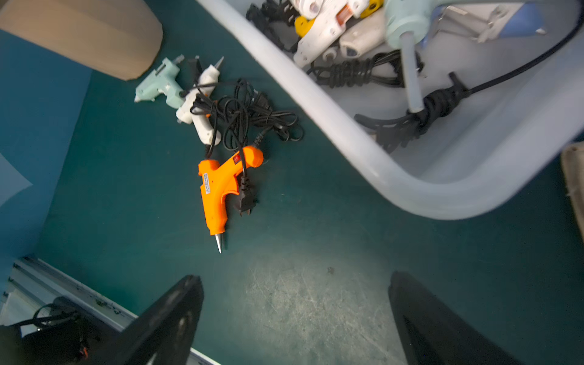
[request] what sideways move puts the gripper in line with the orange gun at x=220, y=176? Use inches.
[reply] Approximately 4.2 inches to the left.
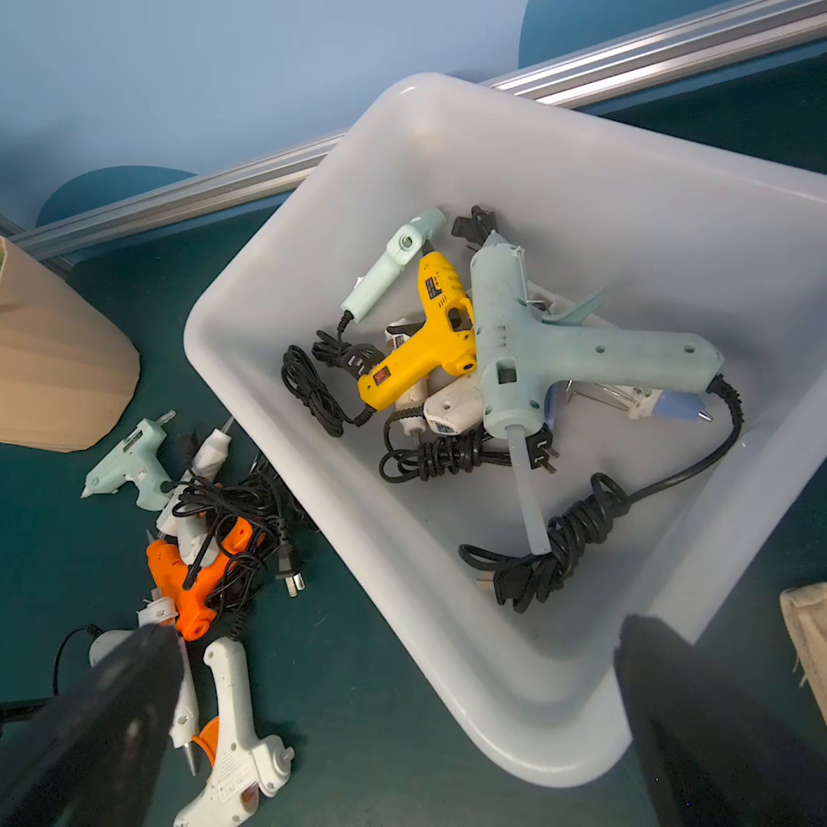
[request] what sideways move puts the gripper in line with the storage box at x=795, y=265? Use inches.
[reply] Approximately 8.9 inches to the right.
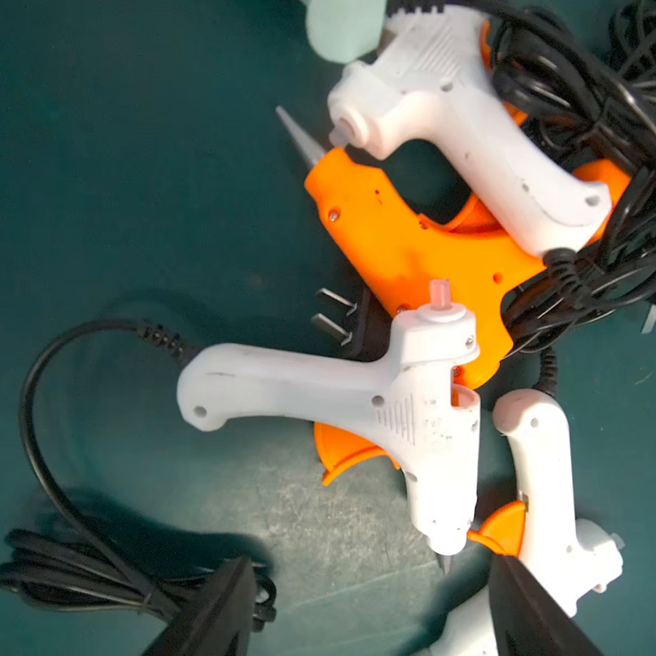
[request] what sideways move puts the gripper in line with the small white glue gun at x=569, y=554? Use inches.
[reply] Approximately 3.5 inches to the right.
